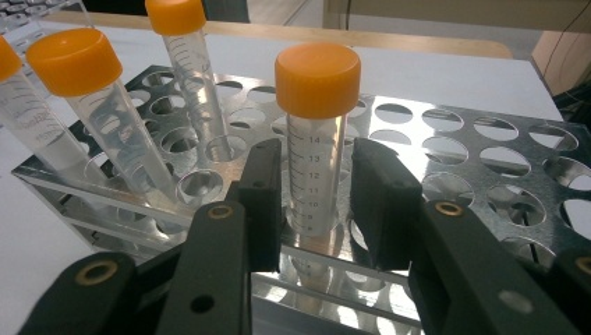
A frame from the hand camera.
From the camera's view, does the orange-capped graduated tube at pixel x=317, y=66 sit to the right or to the left of the orange cap at pixel x=73, y=59?
Answer:
Right
Given a 30 millimetres finger opening, is the orange cap at pixel x=73, y=59 too wide?
Answer:
No
